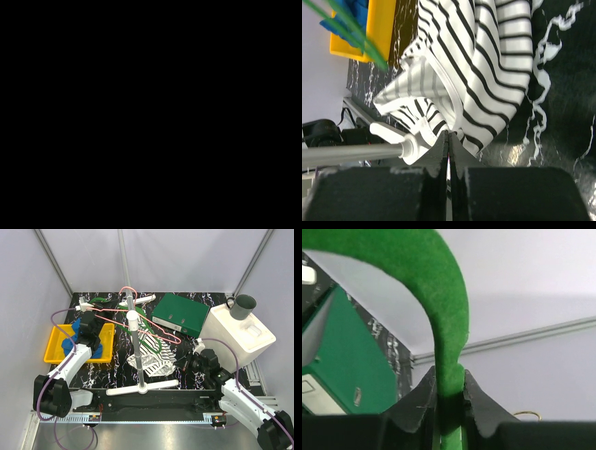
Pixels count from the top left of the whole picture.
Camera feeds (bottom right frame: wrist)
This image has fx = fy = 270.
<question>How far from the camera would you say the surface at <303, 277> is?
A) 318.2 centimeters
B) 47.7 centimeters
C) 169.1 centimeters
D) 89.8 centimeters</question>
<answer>B)</answer>
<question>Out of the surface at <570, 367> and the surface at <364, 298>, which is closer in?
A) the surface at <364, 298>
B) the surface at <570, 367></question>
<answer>A)</answer>
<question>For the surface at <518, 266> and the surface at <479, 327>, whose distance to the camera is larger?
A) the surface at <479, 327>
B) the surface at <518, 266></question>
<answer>A)</answer>
